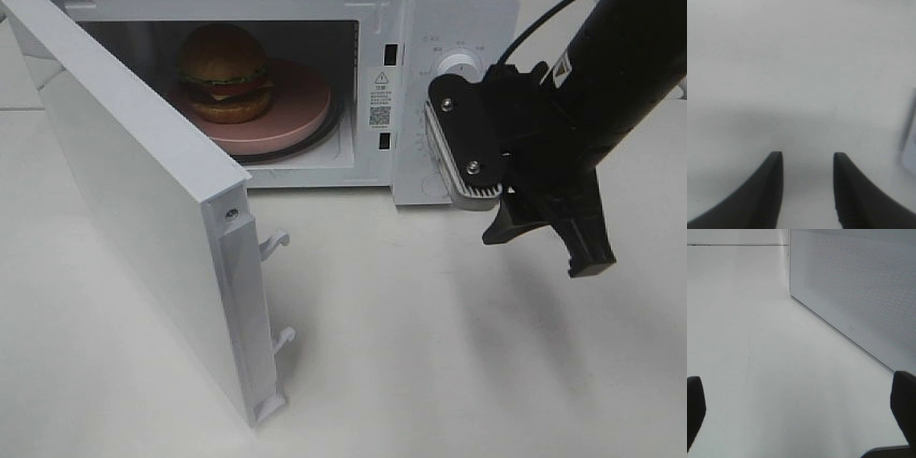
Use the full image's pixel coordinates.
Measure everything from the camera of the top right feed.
Q: What's the camera depth reading for the surface at x=700, y=26 in m?
A: 0.216 meters
Q: How much distance separates the camera from the surface at x=798, y=126 in m?
A: 0.262 meters
Q: The surface at x=815, y=185 is less than 0.1 meters from camera, true? Reply YES or NO.
A: NO
Q: Can you tell how far the surface at x=754, y=156 is from the camera in m?
A: 0.258 meters
Q: How far back from the lens is the surface at x=775, y=147 in m?
A: 0.261 meters
